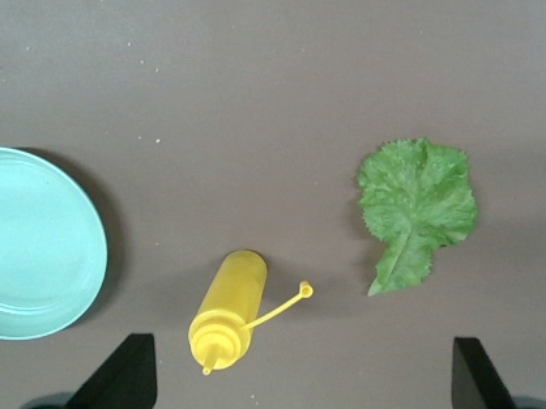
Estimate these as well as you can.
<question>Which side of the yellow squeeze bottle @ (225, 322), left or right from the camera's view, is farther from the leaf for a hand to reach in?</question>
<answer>left</answer>
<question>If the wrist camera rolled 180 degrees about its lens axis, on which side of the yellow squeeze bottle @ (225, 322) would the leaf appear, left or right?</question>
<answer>left</answer>
